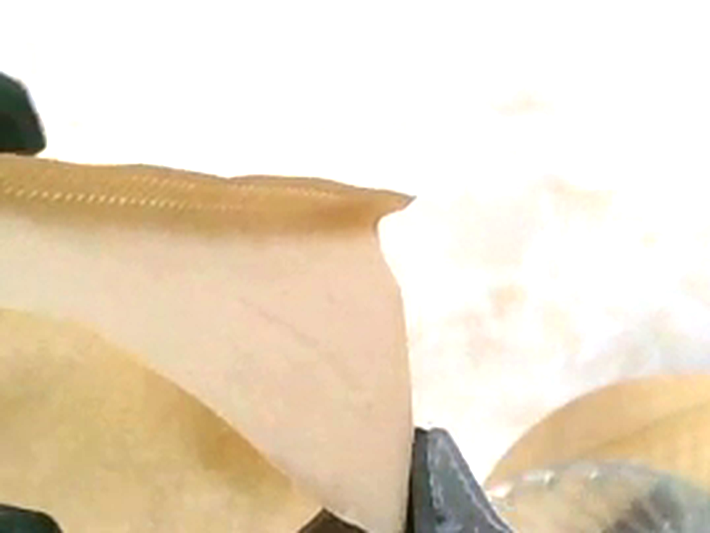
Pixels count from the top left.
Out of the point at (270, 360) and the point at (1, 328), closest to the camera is the point at (270, 360).
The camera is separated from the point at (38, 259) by 12 cm.
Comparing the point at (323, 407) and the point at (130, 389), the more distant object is the point at (130, 389).
